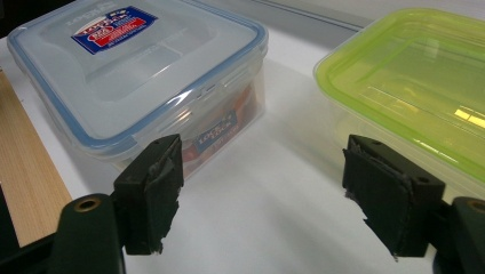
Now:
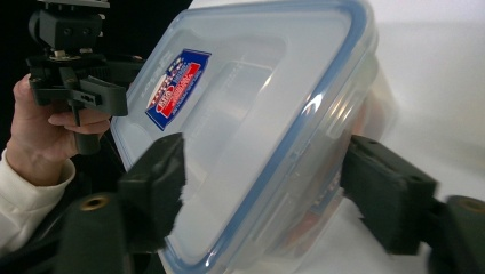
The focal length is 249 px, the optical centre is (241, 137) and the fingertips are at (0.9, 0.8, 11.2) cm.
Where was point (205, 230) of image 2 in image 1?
[117, 122]
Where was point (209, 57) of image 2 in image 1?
[156, 20]
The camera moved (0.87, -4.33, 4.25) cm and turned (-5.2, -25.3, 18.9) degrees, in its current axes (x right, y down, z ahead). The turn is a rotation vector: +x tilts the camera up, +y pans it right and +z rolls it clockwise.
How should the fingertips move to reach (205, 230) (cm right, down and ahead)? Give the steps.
Same point in image 1: (117, 122)
Lens distortion: small
Without the rotation = (117, 122) rotated by (5.2, 25.3, -18.9) degrees = (232, 122)
Shift in y = 122 − 230 = -108 px
Pixels from centre = 122 − 137 = -15 px
Depth = (focal length × move down − pixels from centre × move ahead) / shift = (249 × (-4.33) − (-15) × 4.25) / (-108) = (-1078.17 − (-63.75)) / (-108) = -1014.42 / (-108) = 9.4 cm
Right of the camera = (x − centre x) × depth / focal length = (205 − 241) × 9.4 / 249 = -1.4 cm
Down from the camera = (y − centre y) × depth / focal length = (230 − 137) × 9.4 / 249 = 3.5 cm
Offset = (right, down, depth) − fingertips = (-1.4, 3.5, 9.4) − (0.9, 0.8, 11.2) = (-2.3, 2.7, -1.8) cm
Between the fingers? no
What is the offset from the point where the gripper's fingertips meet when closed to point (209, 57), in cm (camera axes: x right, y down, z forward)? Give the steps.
Same point in image 1: (156, 20)
Lens distortion: small
Without the rotation = (156, 20) rotated by (5.2, 25.3, -18.9) degrees = (231, 18)
Shift in y = 18 − 57 = -39 px
Pixels from centre = 18 − 137 = -119 px
Depth = (focal length × move down − pixels from centre × move ahead) / shift = (249 × (-4.33) − (-119) × 4.25) / (-39) = (-1078.17 − (-505.75)) / (-39) = -572.42 / (-39) = 14.7 cm
Right of the camera = (x − centre x) × depth / focal length = (209 − 241) × 14.7 / 249 = -1.9 cm
Down from the camera = (y − centre y) × depth / focal length = (57 − 137) × 14.7 / 249 = -4.7 cm
Offset = (right, down, depth) − fingertips = (-1.9, -4.7, 14.7) − (0.9, 0.8, 11.2) = (-2.8, -5.5, 3.5) cm
Between the fingers? no
